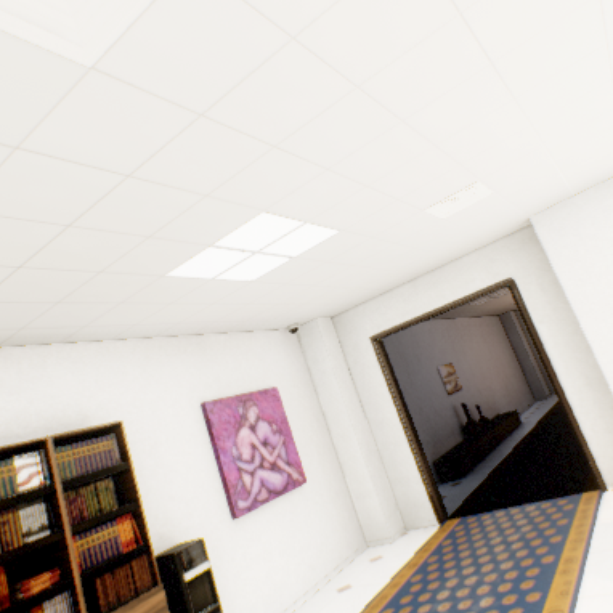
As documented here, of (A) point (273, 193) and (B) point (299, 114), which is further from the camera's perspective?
(A) point (273, 193)

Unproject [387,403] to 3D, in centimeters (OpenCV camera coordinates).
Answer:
(111, 130, 698)

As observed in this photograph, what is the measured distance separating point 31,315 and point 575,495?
5.74 meters

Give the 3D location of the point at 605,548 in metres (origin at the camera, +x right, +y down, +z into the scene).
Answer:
(2.43, 1.95, 4.18)

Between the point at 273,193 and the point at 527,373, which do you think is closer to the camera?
the point at 273,193

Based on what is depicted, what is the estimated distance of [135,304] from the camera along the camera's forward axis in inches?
161

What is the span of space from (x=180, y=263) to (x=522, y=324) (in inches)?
641

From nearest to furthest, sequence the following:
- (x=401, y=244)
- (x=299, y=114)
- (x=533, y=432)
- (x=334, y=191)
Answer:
(x=299, y=114) < (x=334, y=191) < (x=401, y=244) < (x=533, y=432)

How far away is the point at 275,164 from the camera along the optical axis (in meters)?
2.69

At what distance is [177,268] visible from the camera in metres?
3.67

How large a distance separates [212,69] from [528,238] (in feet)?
16.6

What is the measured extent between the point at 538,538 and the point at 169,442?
11.8 ft

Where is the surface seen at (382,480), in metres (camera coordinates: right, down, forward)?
(1.02, 2.29, 6.86)

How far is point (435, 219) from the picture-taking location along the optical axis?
4.53 meters

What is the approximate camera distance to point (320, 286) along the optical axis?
5494mm

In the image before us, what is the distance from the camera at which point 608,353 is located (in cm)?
517

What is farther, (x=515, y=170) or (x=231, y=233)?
(x=515, y=170)

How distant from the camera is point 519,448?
380 inches

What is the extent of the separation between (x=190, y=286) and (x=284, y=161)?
69.0 inches

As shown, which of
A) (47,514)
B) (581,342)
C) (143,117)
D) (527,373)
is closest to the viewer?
(143,117)

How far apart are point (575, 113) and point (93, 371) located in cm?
428

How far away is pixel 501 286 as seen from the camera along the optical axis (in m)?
6.12

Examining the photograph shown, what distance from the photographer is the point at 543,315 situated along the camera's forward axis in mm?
5883
